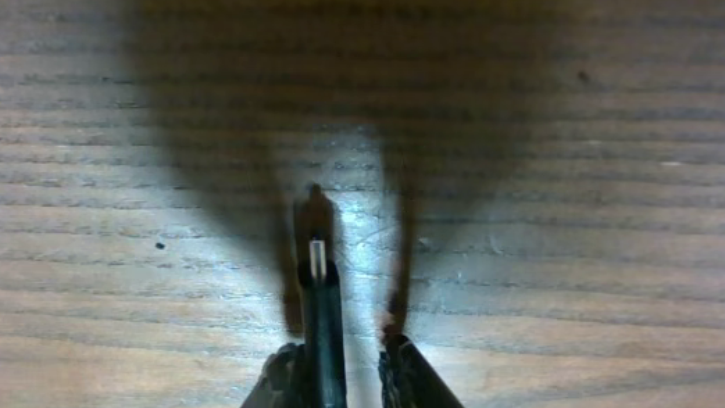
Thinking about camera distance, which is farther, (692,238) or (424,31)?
(692,238)

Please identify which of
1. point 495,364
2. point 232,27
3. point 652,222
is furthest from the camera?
point 495,364

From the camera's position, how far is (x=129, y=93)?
0.059 meters

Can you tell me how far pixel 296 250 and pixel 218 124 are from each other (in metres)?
0.026

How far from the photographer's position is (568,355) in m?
0.100

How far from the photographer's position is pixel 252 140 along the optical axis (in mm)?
64

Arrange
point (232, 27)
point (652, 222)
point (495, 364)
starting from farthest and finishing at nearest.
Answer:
1. point (495, 364)
2. point (652, 222)
3. point (232, 27)

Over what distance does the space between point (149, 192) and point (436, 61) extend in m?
0.047

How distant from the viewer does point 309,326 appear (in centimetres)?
8.3

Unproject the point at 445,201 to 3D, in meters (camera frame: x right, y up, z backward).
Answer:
(0.013, 0.000, -0.073)

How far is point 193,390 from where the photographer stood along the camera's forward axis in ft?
0.351

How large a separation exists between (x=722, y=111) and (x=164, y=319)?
3.91 inches

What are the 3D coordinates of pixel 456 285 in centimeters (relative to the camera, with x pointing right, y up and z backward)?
(1.7, -1.5, -8.5)

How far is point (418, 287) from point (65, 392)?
9.4 centimetres

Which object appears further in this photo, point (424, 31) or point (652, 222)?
point (652, 222)

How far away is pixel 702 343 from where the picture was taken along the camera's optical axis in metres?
0.099

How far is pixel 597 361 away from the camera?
10.2cm

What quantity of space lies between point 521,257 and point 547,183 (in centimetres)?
1.6

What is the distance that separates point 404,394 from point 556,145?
0.043 metres

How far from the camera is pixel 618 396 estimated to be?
4.41 inches

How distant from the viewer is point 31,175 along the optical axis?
6.6 centimetres

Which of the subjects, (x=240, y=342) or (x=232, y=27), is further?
(x=240, y=342)

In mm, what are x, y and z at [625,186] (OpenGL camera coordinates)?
(40, 3, -72)
